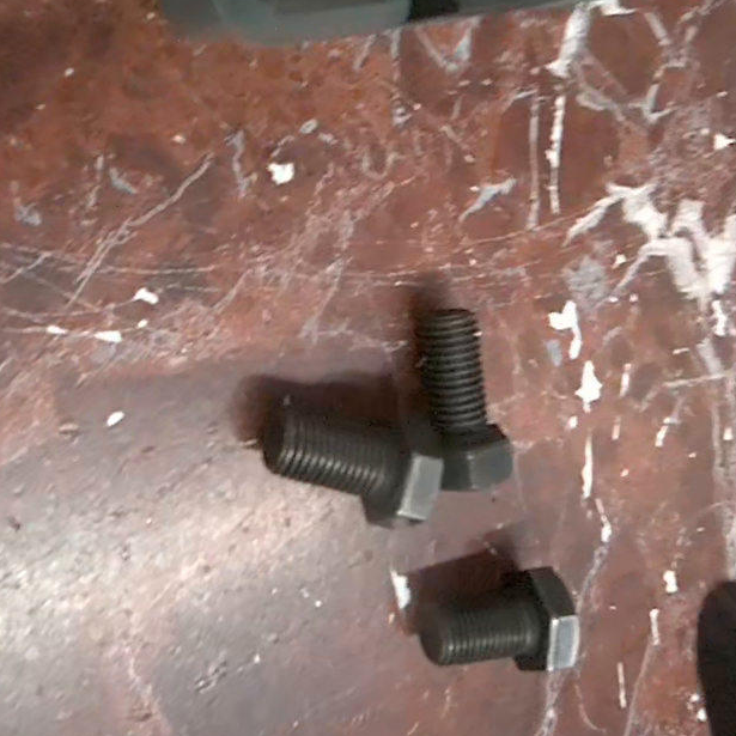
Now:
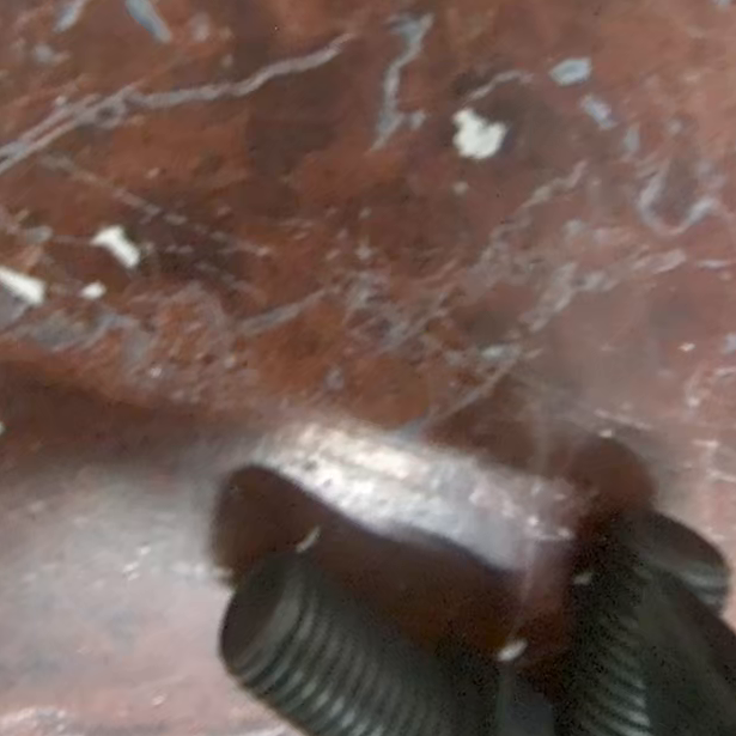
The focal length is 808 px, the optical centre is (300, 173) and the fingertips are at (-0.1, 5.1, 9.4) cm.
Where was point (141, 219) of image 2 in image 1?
[152, 278]
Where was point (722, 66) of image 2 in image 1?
[370, 95]
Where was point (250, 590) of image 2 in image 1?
[270, 435]
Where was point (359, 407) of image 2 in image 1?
[282, 324]
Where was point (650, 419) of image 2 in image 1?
[414, 267]
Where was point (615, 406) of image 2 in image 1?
[396, 268]
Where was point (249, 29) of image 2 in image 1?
[168, 171]
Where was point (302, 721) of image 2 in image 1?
[315, 477]
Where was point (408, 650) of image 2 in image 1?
[352, 425]
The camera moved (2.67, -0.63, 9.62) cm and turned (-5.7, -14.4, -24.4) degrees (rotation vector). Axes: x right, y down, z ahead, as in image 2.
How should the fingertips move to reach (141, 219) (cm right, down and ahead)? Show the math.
In image 1: (152, 278)
Lens distortion: small
Corrected for the turn = (152, 278) rotated by (5.7, 14.4, 24.4) degrees = (339, 171)
Shift in x = 339 - 141 = 198 px
Pixels from centre = 339 - 300 = 39 px
Depth = (focal length · move right - pixels from centre · move ahead) / shift = (808 · 2.67 - 39 · 9.62) / 198 = (2157.36 - 375.18) / 198 = 1782.18 / 198 = 9.0 cm
Right of the camera = (x - centre x) · depth / focal length = (141 - 300) · 9.0 / 808 = -1.8 cm
Down from the camera = (y - centre y) · depth / focal length = (219 - 173) · 9.0 / 808 = 0.5 cm
From the fingertips = (right, down, depth) - fingertips = (-1.8, 0.5, 9.0) - (-0.1, 5.1, 9.4) = (-1.7, -4.6, -0.4) cm
Between the fingers? no
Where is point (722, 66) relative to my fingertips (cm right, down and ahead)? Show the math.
In image 1: (370, 95)
Lens distortion: small
Corrected for the turn = (370, 95) rotated by (5.7, 14.4, 24.4) degrees = (626, 91)
Shift in x = 626 - 722 = -96 px
Pixels from centre = 626 - 300 = 326 px
Depth = (focal length · move right - pixels from centre · move ahead) / shift = (808 · 2.67 - 326 · 9.62) / (-96) = (2157.36 - 3136.12) / (-96) = -978.76 / (-96) = 10.2 cm
Right of the camera = (x - centre x) · depth / focal length = (722 - 300) · 10.2 / 808 = 5.3 cm
Down from the camera = (y - centre y) · depth / focal length = (66 - 173) · 10.2 / 808 = -1.4 cm
From the fingertips = (right, down, depth) - fingertips = (5.3, -1.4, 10.2) - (-0.1, 5.1, 9.4) = (5.4, -6.5, 0.8) cm
Between the fingers? no
